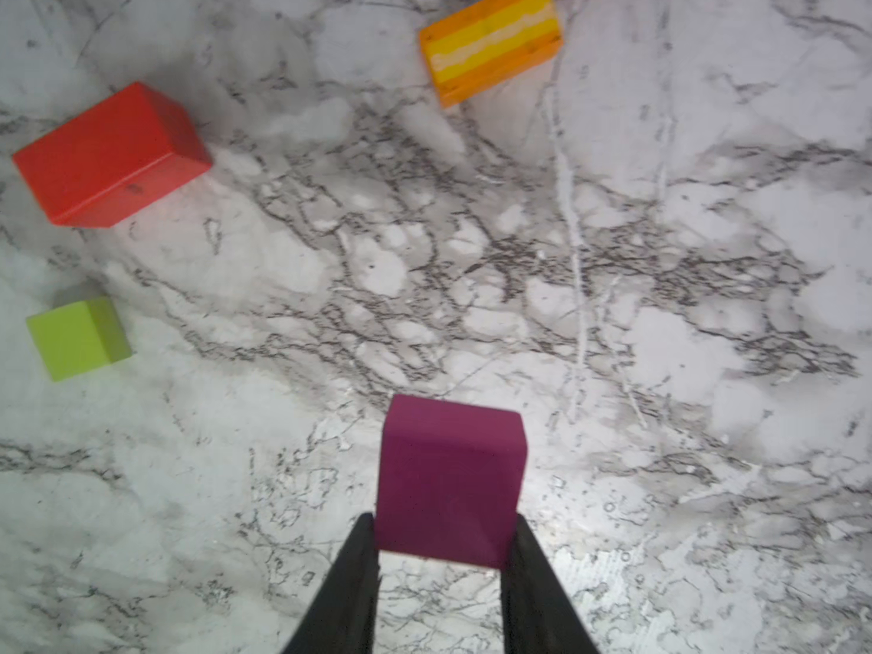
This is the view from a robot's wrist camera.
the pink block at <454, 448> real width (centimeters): 3
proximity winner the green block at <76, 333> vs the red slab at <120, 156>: red slab
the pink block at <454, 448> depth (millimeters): 80
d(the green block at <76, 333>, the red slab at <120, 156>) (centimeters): 8
